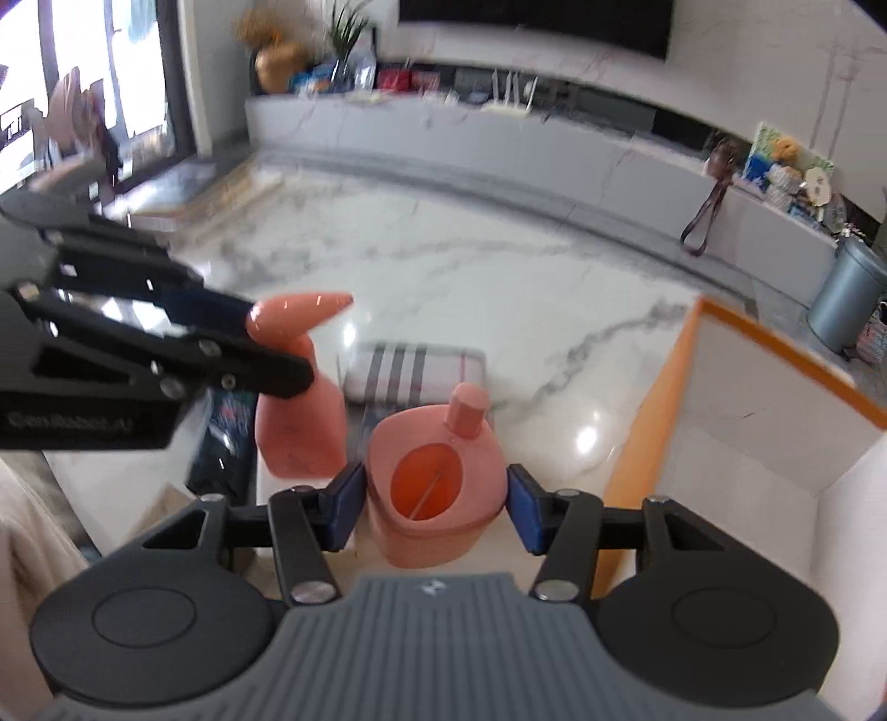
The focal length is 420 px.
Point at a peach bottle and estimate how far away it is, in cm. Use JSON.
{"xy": [436, 461], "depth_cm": 12.7}
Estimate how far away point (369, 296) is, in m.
0.413
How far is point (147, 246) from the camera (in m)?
0.115
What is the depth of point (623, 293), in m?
0.437
